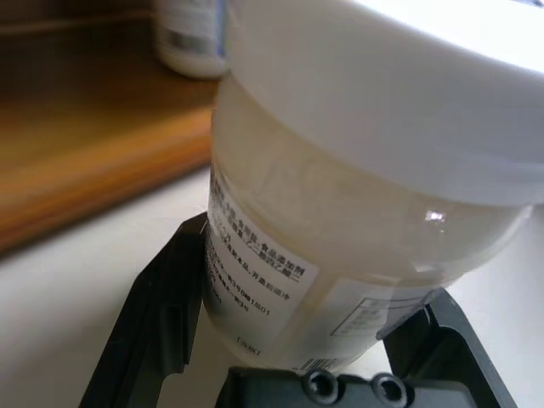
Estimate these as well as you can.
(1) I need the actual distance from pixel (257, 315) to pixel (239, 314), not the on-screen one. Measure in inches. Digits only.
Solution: 0.2
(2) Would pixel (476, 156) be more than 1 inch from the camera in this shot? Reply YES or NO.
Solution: YES.
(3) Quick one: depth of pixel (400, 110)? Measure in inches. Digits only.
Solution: 1.8
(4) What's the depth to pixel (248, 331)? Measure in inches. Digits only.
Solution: 2.9
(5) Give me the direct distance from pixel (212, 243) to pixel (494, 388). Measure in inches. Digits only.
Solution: 2.4
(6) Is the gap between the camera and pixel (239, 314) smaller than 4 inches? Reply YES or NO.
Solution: YES.
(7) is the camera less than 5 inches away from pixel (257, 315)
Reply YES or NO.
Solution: YES.
